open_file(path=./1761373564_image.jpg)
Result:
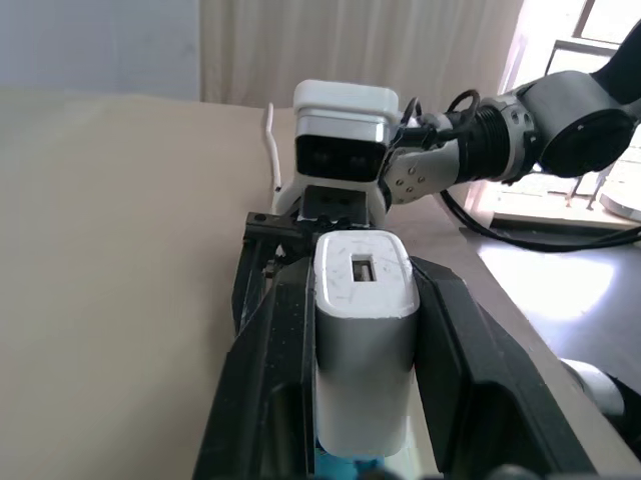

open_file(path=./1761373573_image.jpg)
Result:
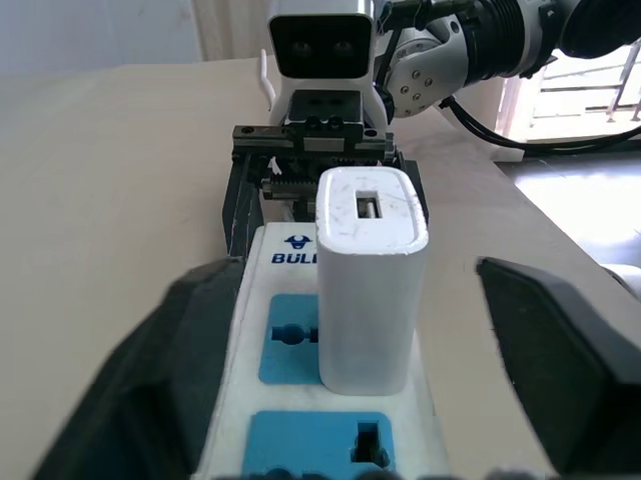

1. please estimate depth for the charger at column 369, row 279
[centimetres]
8.1 centimeters.
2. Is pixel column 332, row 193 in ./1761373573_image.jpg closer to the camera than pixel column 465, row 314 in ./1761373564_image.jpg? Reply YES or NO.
NO.
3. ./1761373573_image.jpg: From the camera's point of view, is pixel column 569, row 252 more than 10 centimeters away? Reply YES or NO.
YES.
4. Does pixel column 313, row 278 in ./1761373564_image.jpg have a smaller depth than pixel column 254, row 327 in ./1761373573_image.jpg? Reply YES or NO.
YES.
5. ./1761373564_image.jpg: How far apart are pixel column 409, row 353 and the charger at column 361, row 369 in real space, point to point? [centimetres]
1.0 centimeters.
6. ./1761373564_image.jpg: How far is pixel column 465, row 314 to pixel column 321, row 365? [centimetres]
3.3 centimeters.
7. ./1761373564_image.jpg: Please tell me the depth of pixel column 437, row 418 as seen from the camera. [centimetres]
7.1 centimeters.
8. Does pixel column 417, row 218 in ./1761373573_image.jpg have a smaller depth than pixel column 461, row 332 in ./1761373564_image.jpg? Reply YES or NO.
NO.
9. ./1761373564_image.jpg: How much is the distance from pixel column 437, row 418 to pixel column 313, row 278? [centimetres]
3.6 centimeters.
